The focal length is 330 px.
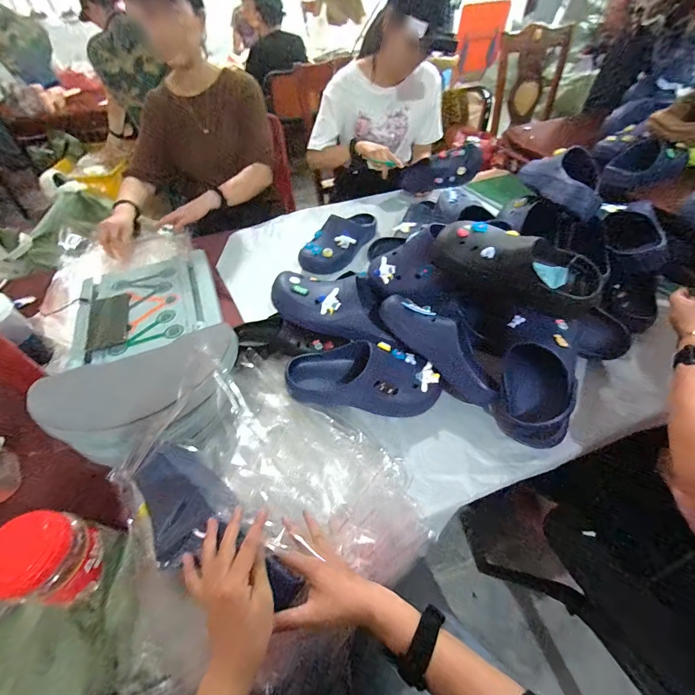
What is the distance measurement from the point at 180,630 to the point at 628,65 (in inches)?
73.02

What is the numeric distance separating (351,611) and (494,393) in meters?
0.385

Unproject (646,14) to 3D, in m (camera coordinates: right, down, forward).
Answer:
(0.931, -1.036, 1.039)

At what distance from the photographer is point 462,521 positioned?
39.76 inches

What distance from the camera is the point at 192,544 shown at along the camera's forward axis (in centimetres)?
39.9

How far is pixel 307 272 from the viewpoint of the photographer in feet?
2.870

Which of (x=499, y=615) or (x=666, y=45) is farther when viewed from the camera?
(x=666, y=45)

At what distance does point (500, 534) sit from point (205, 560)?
0.871 m

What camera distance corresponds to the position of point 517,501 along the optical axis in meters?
0.943

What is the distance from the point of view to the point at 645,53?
3.507 ft

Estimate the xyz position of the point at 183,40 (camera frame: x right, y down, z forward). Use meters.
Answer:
(-0.428, -0.801, 0.869)

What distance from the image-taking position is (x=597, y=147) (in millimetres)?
931

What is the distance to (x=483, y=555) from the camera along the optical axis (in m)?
0.955

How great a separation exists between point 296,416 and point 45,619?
417mm

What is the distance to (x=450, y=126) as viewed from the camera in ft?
4.801

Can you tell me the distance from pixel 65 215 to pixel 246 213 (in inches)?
25.87

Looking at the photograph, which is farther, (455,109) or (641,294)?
(455,109)

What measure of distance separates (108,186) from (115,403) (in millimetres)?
1985

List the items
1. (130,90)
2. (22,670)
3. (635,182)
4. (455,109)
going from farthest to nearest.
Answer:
(130,90)
(455,109)
(635,182)
(22,670)

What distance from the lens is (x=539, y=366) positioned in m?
0.543

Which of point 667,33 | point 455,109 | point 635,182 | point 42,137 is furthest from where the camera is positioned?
point 42,137

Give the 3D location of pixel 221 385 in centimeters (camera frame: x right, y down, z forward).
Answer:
(-22.0, 6.7, 58.2)

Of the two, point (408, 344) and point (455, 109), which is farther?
point (455, 109)
